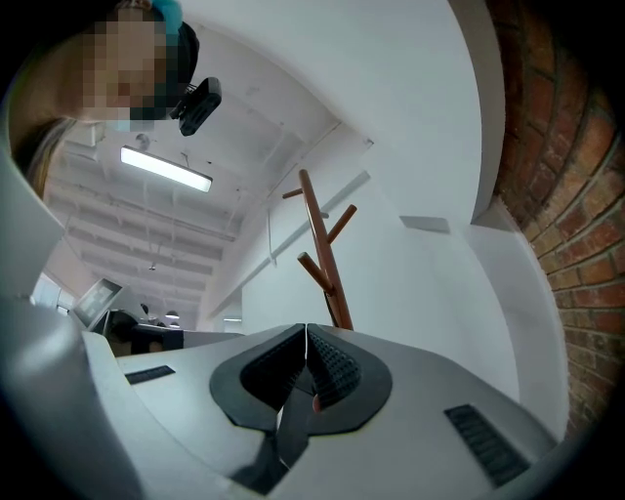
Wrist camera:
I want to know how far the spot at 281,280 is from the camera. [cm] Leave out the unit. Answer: 138.6
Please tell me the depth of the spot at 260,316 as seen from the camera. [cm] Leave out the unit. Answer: 150.4
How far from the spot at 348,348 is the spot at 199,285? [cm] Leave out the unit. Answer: 539.9
